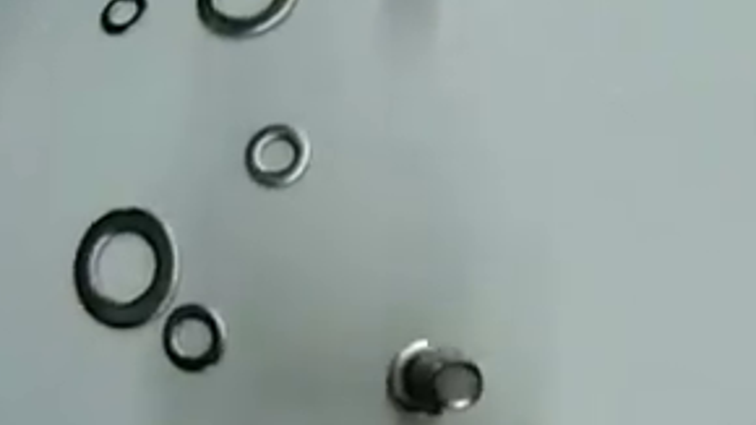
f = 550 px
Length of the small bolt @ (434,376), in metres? 0.025 metres
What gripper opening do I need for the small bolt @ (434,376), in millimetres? 18 millimetres
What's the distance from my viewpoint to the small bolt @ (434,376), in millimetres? 143 millimetres
